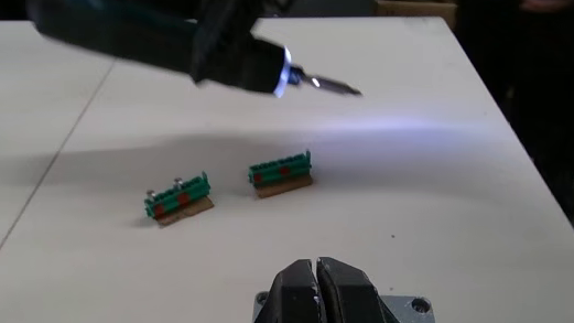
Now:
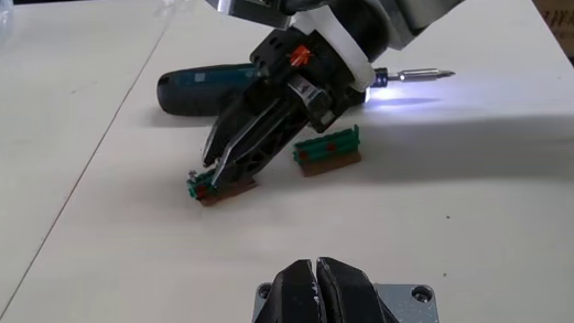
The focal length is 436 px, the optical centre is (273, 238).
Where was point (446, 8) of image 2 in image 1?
moved
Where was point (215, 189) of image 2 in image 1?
[173, 208]
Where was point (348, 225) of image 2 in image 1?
[302, 242]
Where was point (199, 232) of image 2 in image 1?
[158, 249]
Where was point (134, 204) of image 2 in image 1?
[90, 223]
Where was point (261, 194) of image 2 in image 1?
[218, 214]
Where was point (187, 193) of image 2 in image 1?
[144, 212]
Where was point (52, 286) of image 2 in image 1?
[3, 305]
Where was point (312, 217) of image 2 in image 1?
[268, 235]
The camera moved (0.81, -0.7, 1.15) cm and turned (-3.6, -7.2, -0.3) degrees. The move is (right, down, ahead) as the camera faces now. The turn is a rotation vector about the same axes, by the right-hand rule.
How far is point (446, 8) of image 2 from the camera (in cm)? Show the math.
In image 1: it moved, so can't triangulate
Depth by eye ≈ 25.4 cm
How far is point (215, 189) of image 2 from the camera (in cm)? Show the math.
In image 1: (173, 208)
Lens distortion: small
Corrected for the turn = (173, 208) rotated by (3.6, 7.2, 0.3) degrees = (229, 181)
Shift in x = 229 - 215 = 14 px
Pixels from centre = 229 - 273 = -44 px
Depth = (focal length · move right - pixels from centre · move ahead) / shift = (436 · 0.81 - (-44) · 1.15) / 14 = (353.16 - (-50.6)) / 14 = 403.76 / 14 = 28.8 cm
